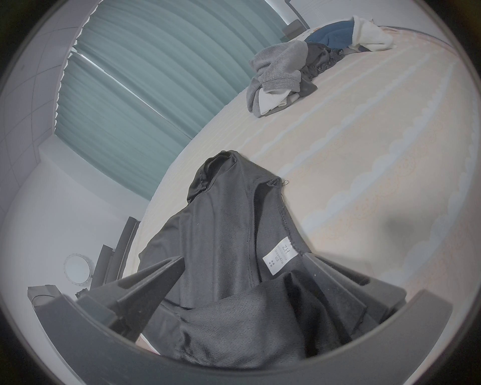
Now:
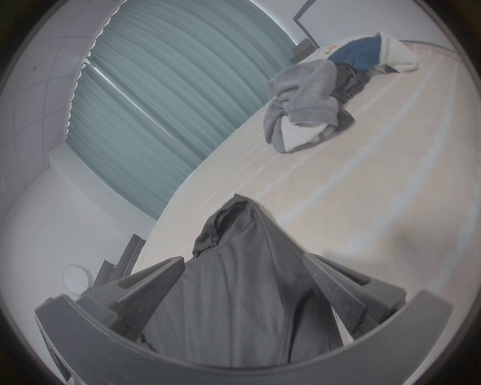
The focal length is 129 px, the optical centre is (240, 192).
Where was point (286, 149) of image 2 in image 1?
[261, 113]
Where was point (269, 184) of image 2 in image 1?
[247, 139]
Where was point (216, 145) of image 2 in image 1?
[206, 122]
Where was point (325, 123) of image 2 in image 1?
[288, 90]
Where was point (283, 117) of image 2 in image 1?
[261, 89]
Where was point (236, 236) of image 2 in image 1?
[220, 175]
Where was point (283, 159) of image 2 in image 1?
[259, 121]
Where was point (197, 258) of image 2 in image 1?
[190, 203]
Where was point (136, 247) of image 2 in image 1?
[132, 229]
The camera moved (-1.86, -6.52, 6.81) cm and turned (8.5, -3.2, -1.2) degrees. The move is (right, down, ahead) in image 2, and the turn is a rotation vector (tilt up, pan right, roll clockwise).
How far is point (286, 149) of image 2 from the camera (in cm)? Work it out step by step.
Match in image 1: (261, 113)
Lens distortion: too large to triangulate
Depth by eye: about 24.1 cm
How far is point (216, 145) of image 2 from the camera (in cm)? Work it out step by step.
Match in image 1: (206, 122)
Lens distortion: too large to triangulate
Depth by eye: about 141.4 cm
